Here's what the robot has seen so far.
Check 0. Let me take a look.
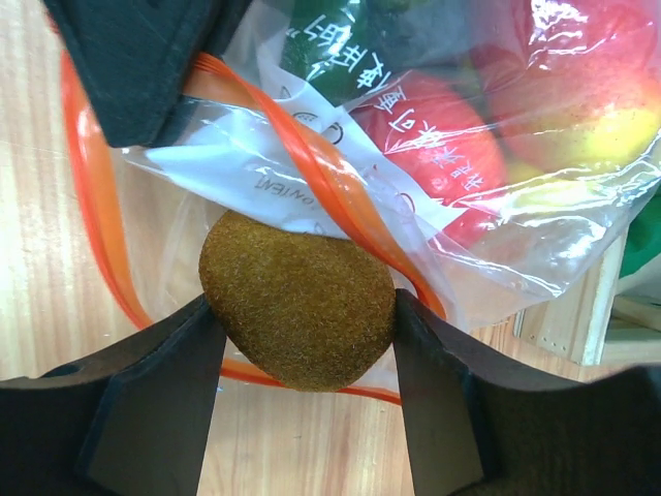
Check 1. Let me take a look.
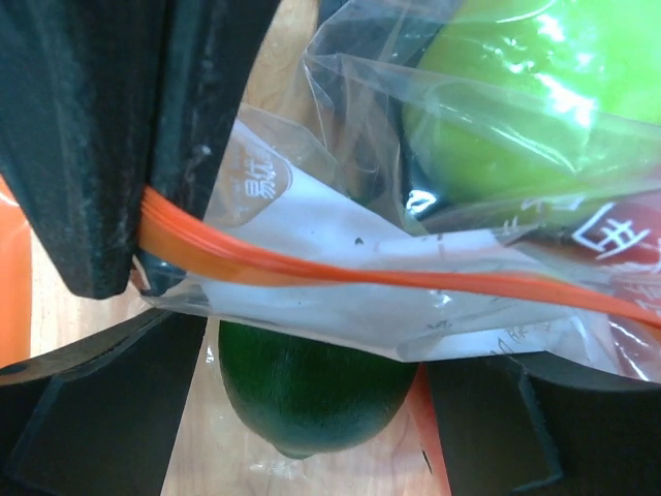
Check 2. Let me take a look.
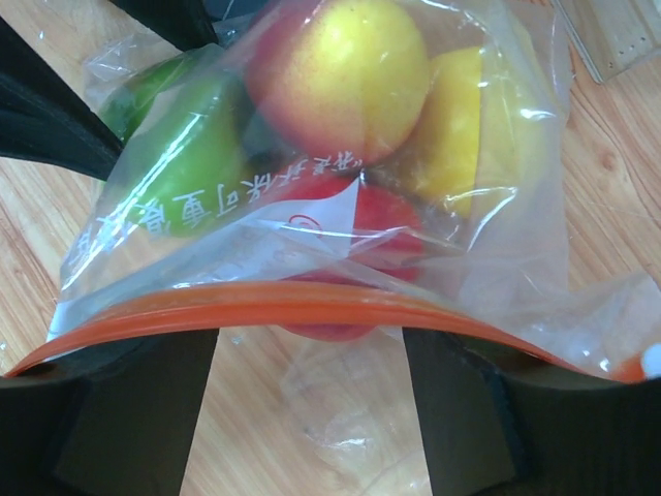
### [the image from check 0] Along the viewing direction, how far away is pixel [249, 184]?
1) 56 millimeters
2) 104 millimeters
2

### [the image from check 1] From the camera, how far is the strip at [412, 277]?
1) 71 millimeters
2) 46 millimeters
1

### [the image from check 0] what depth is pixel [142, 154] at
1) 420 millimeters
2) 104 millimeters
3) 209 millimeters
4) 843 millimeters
2

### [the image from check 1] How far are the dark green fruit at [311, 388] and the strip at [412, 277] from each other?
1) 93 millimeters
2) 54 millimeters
2

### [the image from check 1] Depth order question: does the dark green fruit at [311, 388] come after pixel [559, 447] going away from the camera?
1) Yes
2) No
1

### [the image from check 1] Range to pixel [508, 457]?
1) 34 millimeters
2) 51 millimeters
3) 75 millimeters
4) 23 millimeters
3

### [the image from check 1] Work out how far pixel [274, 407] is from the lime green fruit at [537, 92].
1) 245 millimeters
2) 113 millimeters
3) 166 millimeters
2

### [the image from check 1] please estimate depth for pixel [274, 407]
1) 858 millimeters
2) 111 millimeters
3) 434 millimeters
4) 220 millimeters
2

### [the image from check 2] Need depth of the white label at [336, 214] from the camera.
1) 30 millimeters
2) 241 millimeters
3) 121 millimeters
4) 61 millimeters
3

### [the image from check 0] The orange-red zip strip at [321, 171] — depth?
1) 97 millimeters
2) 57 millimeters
1

